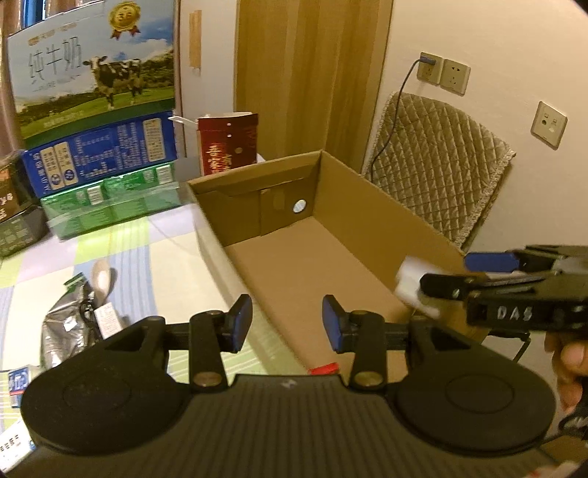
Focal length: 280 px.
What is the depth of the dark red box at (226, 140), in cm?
46.0
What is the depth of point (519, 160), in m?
0.48
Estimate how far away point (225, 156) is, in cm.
43.7
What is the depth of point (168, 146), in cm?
39.8
